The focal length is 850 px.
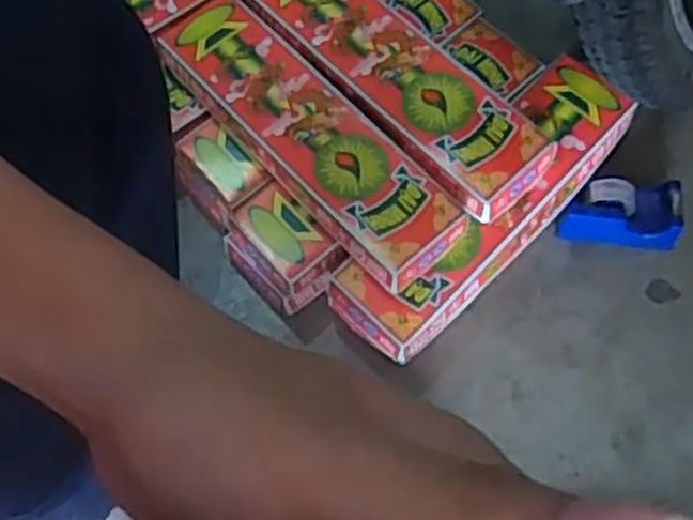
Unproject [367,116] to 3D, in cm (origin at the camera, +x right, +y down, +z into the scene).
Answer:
(1.7, -12.6, 72.0)

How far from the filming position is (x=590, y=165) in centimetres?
75.6

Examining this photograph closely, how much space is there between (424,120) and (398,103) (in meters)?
0.028

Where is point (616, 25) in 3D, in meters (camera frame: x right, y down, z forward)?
(0.192, -0.169, 0.595)

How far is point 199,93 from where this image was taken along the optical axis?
0.749 metres

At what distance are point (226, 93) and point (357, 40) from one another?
0.129 metres

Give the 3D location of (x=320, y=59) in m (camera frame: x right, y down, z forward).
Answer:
(-0.024, -0.181, 0.742)

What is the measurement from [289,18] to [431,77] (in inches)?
5.67

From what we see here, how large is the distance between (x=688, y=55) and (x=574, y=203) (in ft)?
0.516

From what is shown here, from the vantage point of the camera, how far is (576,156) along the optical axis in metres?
0.740

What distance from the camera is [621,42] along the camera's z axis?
61.1 centimetres

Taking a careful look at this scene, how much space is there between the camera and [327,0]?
0.763 m

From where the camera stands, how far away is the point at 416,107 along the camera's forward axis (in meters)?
0.719

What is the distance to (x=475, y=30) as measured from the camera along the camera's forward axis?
31.37 inches

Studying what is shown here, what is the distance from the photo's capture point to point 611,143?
76.5cm

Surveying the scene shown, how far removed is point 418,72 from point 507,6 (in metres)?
0.208

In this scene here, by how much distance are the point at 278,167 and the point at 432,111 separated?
13.9cm

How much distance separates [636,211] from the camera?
776 mm
